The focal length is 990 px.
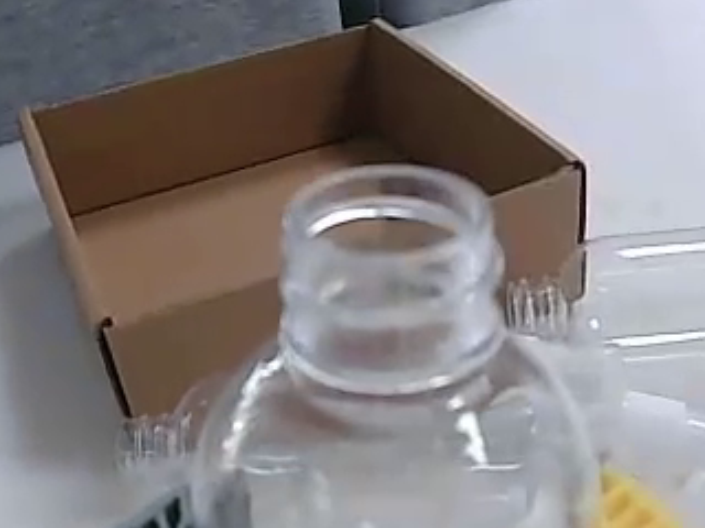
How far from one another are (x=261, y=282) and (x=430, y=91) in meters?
0.15

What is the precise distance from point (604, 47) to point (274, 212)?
0.21 metres

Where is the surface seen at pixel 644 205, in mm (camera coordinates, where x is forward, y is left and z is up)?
(387, -113, 22)

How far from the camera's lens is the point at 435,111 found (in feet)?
1.33

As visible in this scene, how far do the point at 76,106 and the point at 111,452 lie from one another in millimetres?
165

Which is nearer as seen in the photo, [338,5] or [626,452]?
[626,452]

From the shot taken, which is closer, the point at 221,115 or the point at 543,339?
the point at 543,339

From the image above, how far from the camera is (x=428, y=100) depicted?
1.346 feet

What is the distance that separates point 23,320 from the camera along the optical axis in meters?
0.37

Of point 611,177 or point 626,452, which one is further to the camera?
point 611,177

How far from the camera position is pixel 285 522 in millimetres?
113

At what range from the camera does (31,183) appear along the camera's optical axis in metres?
0.46

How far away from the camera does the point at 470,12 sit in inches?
22.11

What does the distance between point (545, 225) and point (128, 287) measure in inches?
6.42

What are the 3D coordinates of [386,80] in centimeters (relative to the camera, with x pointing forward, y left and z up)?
(44.0, -1.5, 8.0)

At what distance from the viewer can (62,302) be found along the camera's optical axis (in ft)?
1.23

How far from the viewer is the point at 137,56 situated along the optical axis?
48.4 centimetres

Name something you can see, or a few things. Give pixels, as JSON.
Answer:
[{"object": "clear bottle", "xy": [393, 482]}]
